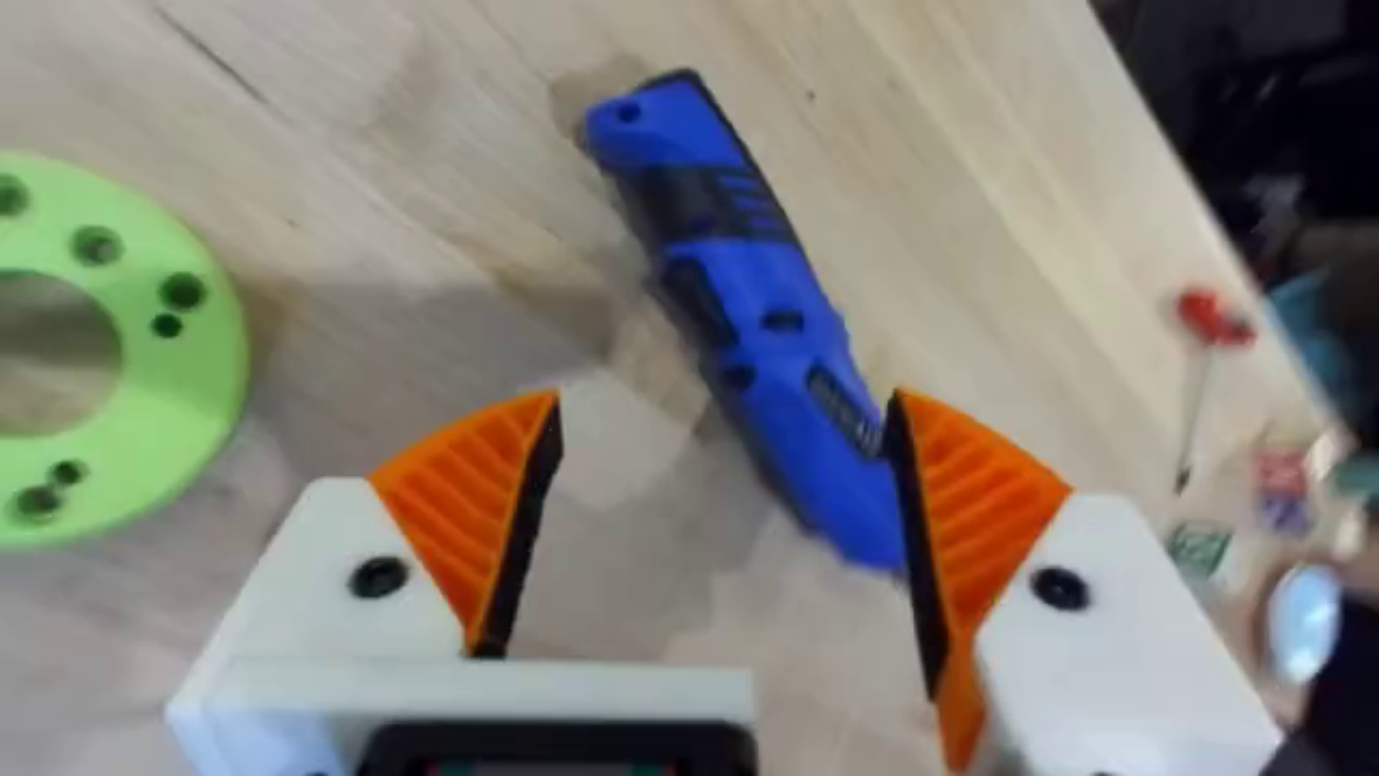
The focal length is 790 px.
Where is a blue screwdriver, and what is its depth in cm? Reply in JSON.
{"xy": [755, 356], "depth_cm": 26.3}
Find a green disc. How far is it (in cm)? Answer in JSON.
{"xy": [76, 367], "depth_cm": 19.5}
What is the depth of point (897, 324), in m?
0.346
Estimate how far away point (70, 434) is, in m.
0.181
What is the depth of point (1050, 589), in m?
0.121
